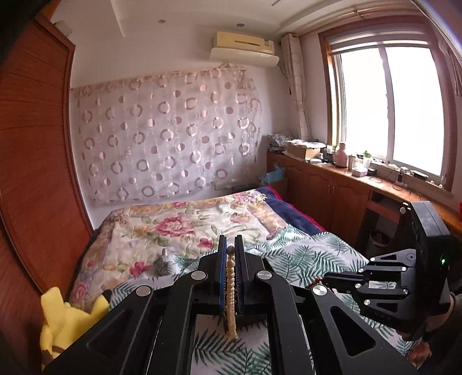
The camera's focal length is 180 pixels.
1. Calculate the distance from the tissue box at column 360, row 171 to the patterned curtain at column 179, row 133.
188.6 centimetres.
